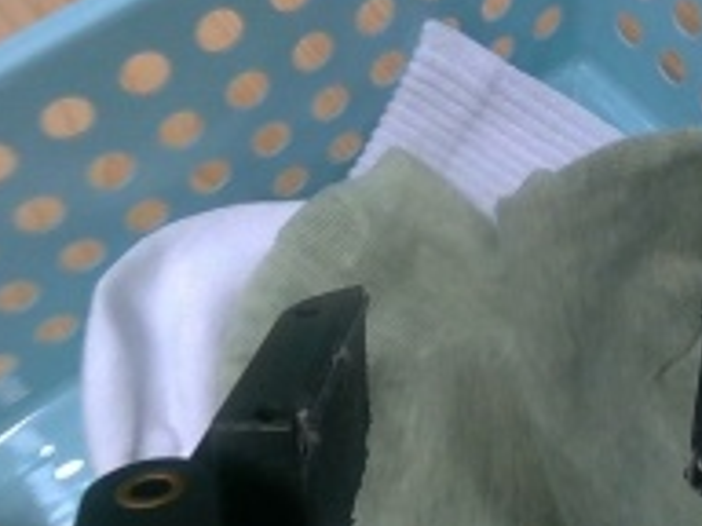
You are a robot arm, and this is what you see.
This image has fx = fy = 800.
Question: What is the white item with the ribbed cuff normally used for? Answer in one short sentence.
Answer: It is worn on the foot to keep it warm and comfortable.

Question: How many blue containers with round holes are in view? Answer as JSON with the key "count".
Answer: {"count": 1}

Question: Is the separation between pixel (x=71, y=297) and the camera under 10 inches?
Answer: yep

Question: Camera-to-green sock at (x=542, y=374) range? Answer in a sentence.
Answer: As far as I can tell, the green sock at (x=542, y=374) is 5.4 inches from the camera.

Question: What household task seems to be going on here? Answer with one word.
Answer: Laundry

Question: How far off is pixel (x=627, y=231) from the green sock at (x=542, y=374)? Answer in a sentence.
Answer: The 3D distance between the green sock at (x=542, y=374) and pixel (x=627, y=231) comes to 1.2 inches.

